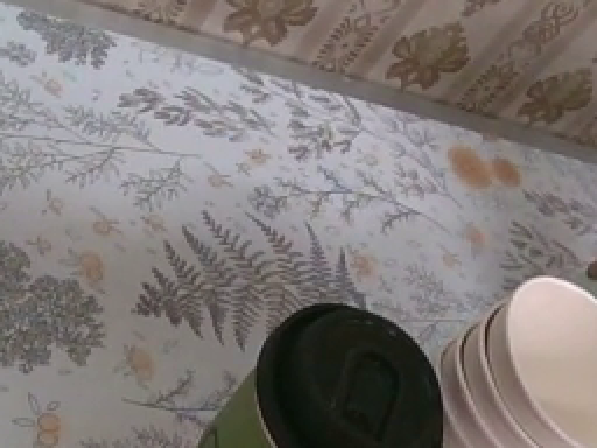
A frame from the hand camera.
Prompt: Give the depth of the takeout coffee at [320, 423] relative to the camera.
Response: The takeout coffee at [320, 423] sits 13.7 inches from the camera.

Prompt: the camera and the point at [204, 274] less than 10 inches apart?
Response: Nope

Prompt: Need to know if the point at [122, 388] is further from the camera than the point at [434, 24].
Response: Nope

